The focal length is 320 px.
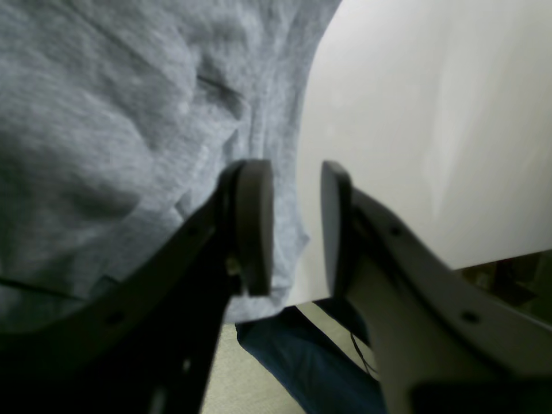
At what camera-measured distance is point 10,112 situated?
0.382ft

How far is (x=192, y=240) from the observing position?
79mm

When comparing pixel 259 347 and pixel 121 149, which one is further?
pixel 259 347

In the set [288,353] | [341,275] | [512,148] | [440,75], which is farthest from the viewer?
[288,353]

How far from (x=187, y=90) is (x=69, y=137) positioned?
5.3 centimetres

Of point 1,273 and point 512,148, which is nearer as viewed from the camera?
point 1,273

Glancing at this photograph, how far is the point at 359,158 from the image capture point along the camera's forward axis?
217 millimetres

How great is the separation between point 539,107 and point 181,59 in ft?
1.307

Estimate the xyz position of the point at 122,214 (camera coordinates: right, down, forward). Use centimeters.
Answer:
(-7.0, 0.4, 14.9)

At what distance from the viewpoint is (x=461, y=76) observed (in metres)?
0.254

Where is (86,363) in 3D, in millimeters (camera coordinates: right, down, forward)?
(-28, 23, 48)

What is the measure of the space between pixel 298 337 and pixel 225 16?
0.736 metres

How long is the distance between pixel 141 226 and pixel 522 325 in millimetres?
150

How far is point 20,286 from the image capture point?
0.456 ft

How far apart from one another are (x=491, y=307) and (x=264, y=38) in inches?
6.16

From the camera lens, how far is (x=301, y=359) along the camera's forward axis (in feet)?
2.328

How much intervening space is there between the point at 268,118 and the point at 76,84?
0.286ft

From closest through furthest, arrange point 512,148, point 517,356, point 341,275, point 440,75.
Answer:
point 517,356, point 341,275, point 440,75, point 512,148

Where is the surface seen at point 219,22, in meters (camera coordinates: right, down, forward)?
(-0.026, -0.086, 0.149)

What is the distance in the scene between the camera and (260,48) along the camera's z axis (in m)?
0.162

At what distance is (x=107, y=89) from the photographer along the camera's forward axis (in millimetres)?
133

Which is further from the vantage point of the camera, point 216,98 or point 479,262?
point 479,262

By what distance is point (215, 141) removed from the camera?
0.162 metres
